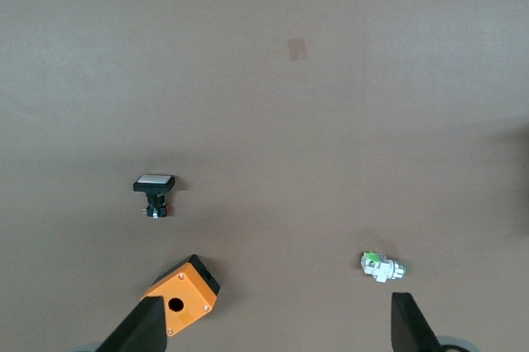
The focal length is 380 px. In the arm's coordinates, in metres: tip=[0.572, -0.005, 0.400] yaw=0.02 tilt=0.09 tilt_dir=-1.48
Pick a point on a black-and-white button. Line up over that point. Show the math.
Black-and-white button: at (156, 193)
Spot straight below the gripper: (295, 153)
Error right in the picture ≈ -0.197 m
Error up in the picture ≈ -0.047 m
Picture right, in the arm's axes = (cos(yaw), sin(yaw)) = (cos(0.02), sin(0.02)) = (1.000, 0.020)
Picture up, in the arm's axes = (-sin(yaw), cos(yaw)) = (-0.020, 1.000)
Move = error right × picture right + error up × picture up = -0.197 × (1.000, 0.020) + (-0.047) × (-0.020, 1.000) = (-0.196, -0.051) m
New position = tip + move = (0.572, -0.005) + (-0.196, -0.051) = (0.376, -0.056) m
Length of the move = √((-0.196)² + (-0.051)²) = 0.203 m
Already lined up (within 0.02 m)? 0.203 ≥ 0.02, so no
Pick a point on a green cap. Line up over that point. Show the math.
Green cap: at (383, 266)
Spot straight below the gripper: (295, 153)
Error right in the picture ≈ 0.123 m
Error up in the picture ≈ -0.164 m
Picture right, in the arm's axes = (cos(yaw), sin(yaw)) = (cos(0.02), sin(0.02)) = (1.000, 0.020)
Picture up, in the arm's axes = (-sin(yaw), cos(yaw)) = (-0.020, 1.000)
Move = error right × picture right + error up × picture up = 0.123 × (1.000, 0.020) + (-0.164) × (-0.020, 1.000) = (0.126, -0.162) m
New position = tip + move = (0.572, -0.005) + (0.126, -0.162) = (0.698, -0.167) m
Length of the move = √(0.126² + (-0.162)²) = 0.205 m
Already lined up (within 0.02 m)? 0.205 ≥ 0.02, so no
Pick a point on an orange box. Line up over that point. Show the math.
Orange box: at (181, 294)
Spot straight below the gripper: (295, 153)
Error right in the picture ≈ -0.163 m
Error up in the picture ≈ -0.183 m
Picture right, in the arm's axes = (cos(yaw), sin(yaw)) = (cos(0.02), sin(0.02)) = (1.000, 0.020)
Picture up, in the arm's axes = (-sin(yaw), cos(yaw)) = (-0.020, 1.000)
Move = error right × picture right + error up × picture up = -0.163 × (1.000, 0.020) + (-0.183) × (-0.020, 1.000) = (-0.159, -0.186) m
New position = tip + move = (0.572, -0.005) + (-0.159, -0.186) = (0.413, -0.191) m
Length of the move = √((-0.159)² + (-0.186)²) = 0.245 m
Already lined up (within 0.02 m)? 0.245 ≥ 0.02, so no
